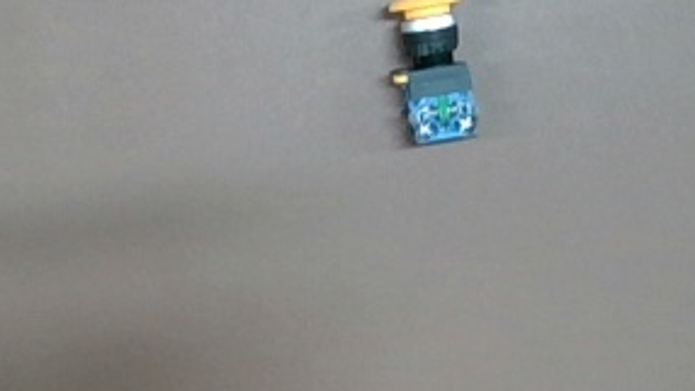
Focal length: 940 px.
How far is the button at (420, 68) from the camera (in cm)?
51.6
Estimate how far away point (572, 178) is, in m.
0.52
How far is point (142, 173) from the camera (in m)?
0.53
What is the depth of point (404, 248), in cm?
53.5
